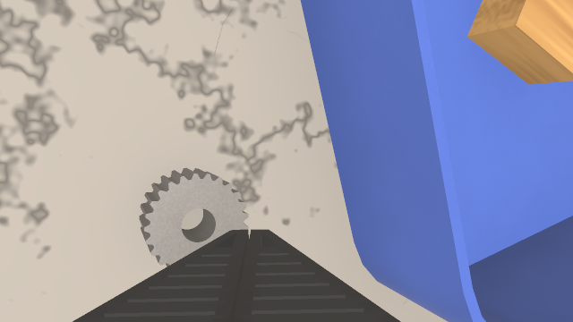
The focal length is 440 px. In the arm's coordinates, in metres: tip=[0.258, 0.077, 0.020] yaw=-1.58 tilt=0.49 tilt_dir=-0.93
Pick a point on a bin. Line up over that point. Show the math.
Bin: pixel (413, 167)
Spot straight below the gripper: (218, 228)
Error right in the image ≈ 0.054 m
Error up in the image ≈ 0.019 m
Image right, in the arm's axes = (cos(yaw), sin(yaw)) = (cos(-1.58), sin(-1.58)) = (-0.009, -1.000)
Image up, in the arm's axes = (-sin(yaw), cos(yaw)) = (1.000, -0.009)
Move = error right × image right + error up × image up = 0.054 × (-0.009, -1.000) + 0.019 × (1.000, -0.009) = (0.019, -0.054) m
Goal = tip + move = (0.258, 0.077) + (0.019, -0.054) = (0.277, 0.023) m
Length of the move = √(0.019² + (-0.054)²) = 0.057 m
Lined up already (within 0.02 m)? 0.057 ≥ 0.02, so no
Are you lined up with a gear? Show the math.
Gear: pixel (181, 203)
Spot straight below the gripper: (218, 228)
Error right in the image ≈ -0.012 m
Error up in the image ≈ 0.009 m
Image right, in the arm's axes = (cos(yaw), sin(yaw)) = (cos(-1.58), sin(-1.58)) = (-0.009, -1.000)
Image up, in the arm's axes = (-sin(yaw), cos(yaw)) = (1.000, -0.009)
Move = error right × image right + error up × image up = -0.012 × (-0.009, -1.000) + 0.009 × (1.000, -0.009) = (0.009, 0.012) m
Goal = tip + move = (0.258, 0.077) + (0.009, 0.012) = (0.267, 0.089) m
Length of the move = √(0.009² + 0.012²) = 0.015 m
Lined up (within 0.02 m)? 0.015 < 0.02, so yes
